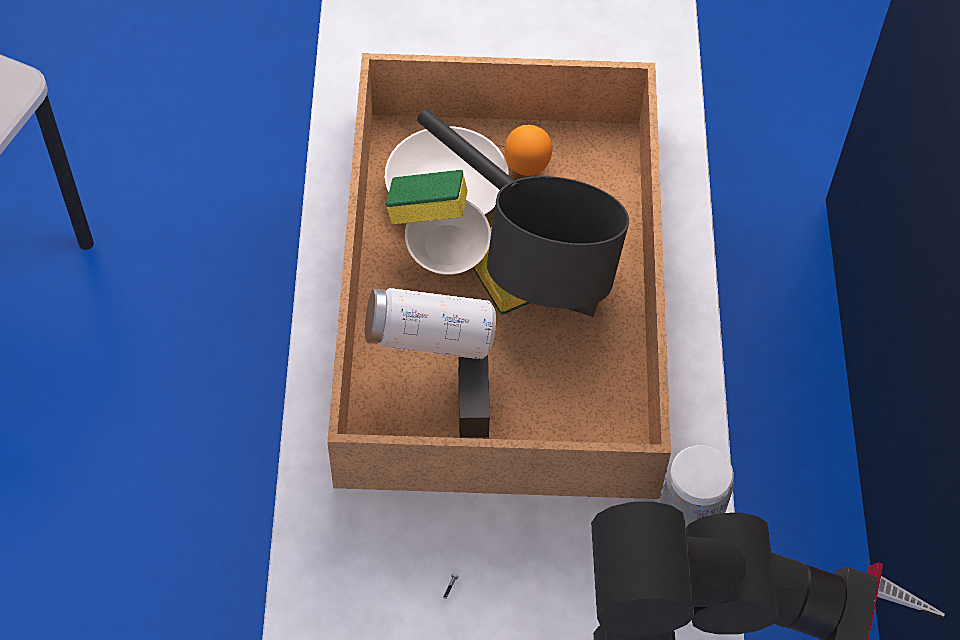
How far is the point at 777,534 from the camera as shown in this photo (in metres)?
2.761

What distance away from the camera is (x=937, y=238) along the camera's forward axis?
238.4 cm

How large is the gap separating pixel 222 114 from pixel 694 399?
4.905ft

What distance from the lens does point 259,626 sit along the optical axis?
8.711 feet

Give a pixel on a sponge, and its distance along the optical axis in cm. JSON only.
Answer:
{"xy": [427, 197], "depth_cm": 207.6}

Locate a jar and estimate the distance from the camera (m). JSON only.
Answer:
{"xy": [430, 323], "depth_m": 1.963}

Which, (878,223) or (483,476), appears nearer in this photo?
(483,476)

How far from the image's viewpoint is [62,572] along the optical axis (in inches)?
106.30

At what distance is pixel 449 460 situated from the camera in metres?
1.921

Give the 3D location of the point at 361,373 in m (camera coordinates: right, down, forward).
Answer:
(-0.151, 0.068, 2.076)

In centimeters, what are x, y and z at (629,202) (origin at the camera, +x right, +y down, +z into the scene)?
(20.5, -16.1, 223.1)

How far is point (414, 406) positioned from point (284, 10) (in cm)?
156.7

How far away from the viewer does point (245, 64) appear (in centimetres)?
330.5

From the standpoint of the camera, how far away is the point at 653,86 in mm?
2190

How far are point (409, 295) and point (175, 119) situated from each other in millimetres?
1404

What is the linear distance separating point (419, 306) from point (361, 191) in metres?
0.253

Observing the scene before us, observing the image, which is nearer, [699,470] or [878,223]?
[699,470]

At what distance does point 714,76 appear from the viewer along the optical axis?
3310mm

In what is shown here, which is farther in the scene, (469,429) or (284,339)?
(284,339)
